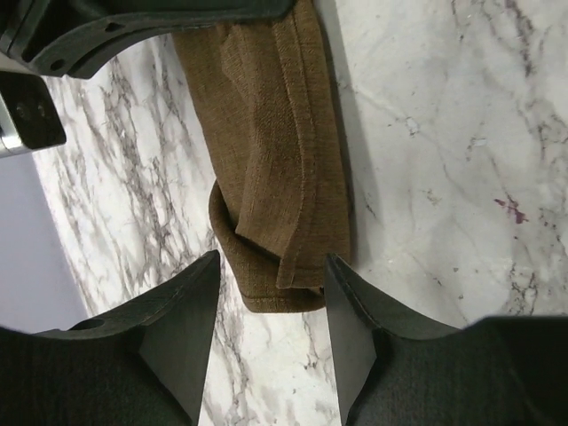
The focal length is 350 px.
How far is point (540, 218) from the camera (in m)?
0.145
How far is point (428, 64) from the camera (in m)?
0.156
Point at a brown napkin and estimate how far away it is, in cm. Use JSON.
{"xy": [257, 75], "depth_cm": 16.8}
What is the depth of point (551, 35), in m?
0.127
